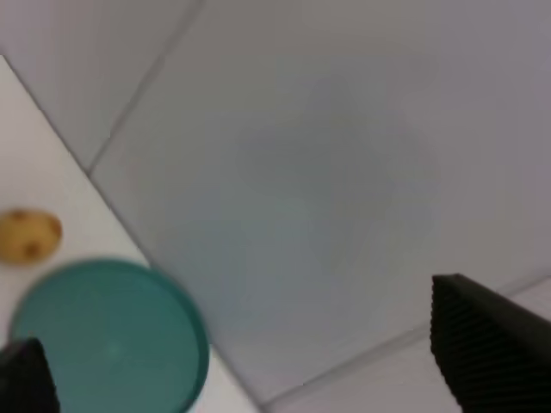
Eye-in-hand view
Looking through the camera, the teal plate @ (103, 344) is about 548 millimetres away.
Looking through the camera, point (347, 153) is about 459 millimetres away.
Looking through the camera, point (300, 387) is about 585 millimetres away.
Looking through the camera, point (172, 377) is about 570 millimetres away.
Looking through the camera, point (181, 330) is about 604 millimetres away.
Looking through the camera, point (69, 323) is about 541 millimetres away.
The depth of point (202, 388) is 582 millimetres.
